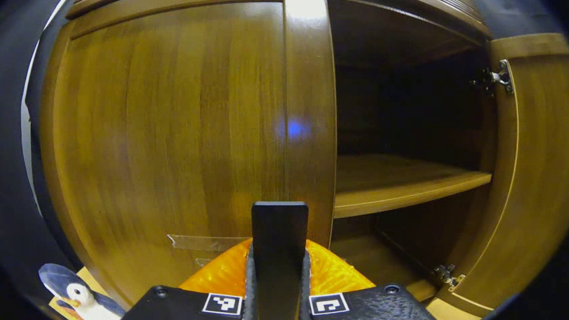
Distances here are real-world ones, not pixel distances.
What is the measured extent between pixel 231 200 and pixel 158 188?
5.8 cm

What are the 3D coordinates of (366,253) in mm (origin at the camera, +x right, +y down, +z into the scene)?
(194, 258, 444)

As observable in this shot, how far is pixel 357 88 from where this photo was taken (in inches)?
18.49

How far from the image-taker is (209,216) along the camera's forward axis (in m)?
0.148

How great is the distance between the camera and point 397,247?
0.420 m

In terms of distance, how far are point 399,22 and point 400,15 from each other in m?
0.020

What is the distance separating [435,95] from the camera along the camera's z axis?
299mm

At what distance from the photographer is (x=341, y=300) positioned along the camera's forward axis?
0.066m

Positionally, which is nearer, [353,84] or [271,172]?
[271,172]

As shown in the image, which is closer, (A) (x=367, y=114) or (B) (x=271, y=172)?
(B) (x=271, y=172)

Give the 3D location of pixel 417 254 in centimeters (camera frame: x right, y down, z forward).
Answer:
(27.7, 23.0, 34.5)

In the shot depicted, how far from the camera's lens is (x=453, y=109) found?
26.0cm

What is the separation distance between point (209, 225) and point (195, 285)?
0.071 meters

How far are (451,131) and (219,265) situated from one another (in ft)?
1.214

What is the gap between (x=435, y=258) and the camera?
0.286 m

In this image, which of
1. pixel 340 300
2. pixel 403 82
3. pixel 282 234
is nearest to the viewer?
pixel 340 300

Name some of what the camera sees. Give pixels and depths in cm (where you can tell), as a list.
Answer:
- bare shelf [403,180]
- flat black handle [278,237]: 11.5 cm

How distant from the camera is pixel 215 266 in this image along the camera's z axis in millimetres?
102
